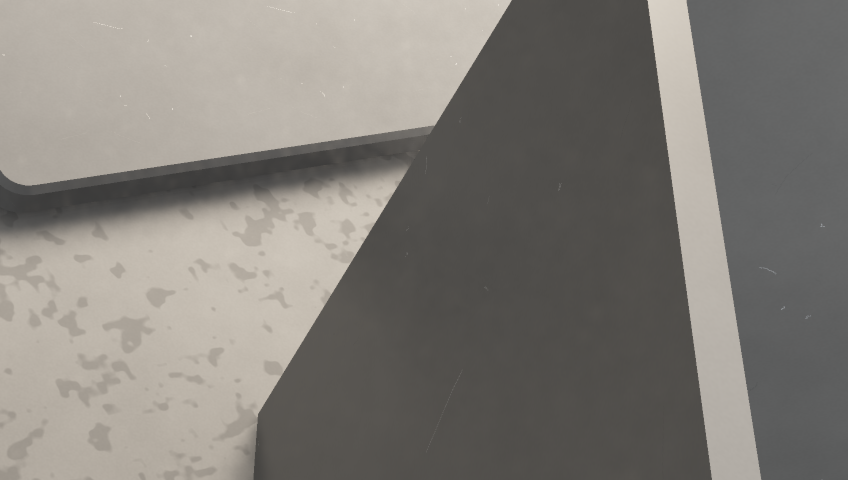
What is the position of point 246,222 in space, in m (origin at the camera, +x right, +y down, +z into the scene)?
(-0.055, -0.005, 0.569)

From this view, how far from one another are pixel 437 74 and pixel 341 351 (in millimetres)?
196

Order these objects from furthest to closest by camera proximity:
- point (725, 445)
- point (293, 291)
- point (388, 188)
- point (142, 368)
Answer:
point (388, 188) → point (293, 291) → point (142, 368) → point (725, 445)

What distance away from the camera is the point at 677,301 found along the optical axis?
0.952 feet

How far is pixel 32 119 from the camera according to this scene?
543 mm

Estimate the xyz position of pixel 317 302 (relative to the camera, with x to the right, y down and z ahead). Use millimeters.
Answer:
(-33, 19, 560)

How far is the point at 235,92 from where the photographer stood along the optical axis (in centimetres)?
58.7

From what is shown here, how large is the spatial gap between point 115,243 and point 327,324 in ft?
0.305

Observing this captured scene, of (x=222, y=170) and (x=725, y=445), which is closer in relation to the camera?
(x=725, y=445)

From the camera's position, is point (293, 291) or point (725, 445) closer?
point (725, 445)

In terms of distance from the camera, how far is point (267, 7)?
620 mm

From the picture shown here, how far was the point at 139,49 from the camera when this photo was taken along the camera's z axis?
0.581 metres

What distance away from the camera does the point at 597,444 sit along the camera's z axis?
11.95 inches

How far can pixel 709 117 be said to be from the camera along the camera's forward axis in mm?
425

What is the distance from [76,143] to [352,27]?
0.126m

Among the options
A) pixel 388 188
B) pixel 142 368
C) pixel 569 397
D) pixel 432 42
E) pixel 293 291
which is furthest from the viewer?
pixel 432 42

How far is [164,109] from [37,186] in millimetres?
57

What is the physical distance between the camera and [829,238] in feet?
1.497

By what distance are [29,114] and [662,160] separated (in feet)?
0.928

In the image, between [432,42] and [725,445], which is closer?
[725,445]

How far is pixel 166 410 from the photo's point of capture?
0.510 m

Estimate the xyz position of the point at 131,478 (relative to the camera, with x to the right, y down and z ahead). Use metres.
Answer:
(-0.079, 0.064, 0.491)

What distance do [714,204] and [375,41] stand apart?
34.0 centimetres
